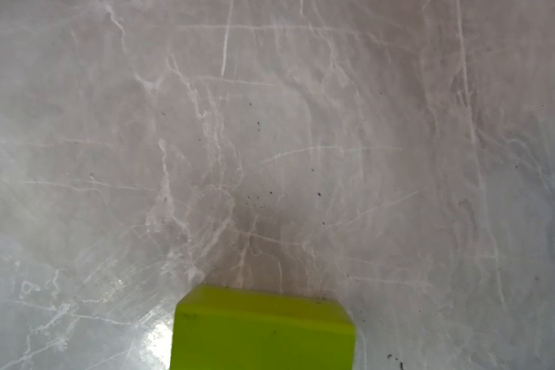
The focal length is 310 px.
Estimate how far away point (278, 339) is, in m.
0.103
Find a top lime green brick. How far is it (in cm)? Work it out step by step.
Location: (261, 349)
Edge pixels: (173, 338), (352, 360)
Span in the image = √((352 - 173)² + (360 - 338)²) = 180 px
True span ≈ 6.1 cm
Distance = focal length · true span / span in the image = 310 · 6.1 / 180 = 10.5 cm
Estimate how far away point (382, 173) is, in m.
0.129
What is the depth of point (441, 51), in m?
0.127
